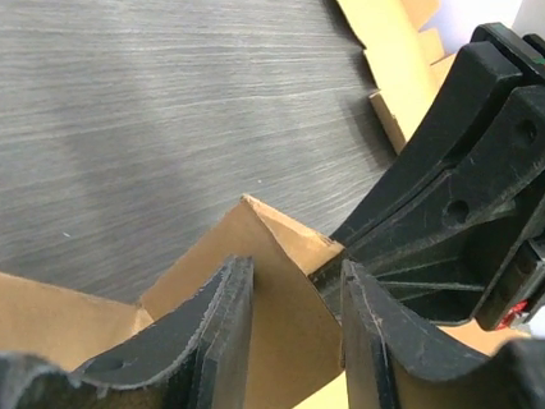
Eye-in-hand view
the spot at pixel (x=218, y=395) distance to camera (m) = 0.08
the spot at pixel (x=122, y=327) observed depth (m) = 0.16
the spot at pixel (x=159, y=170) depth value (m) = 0.32
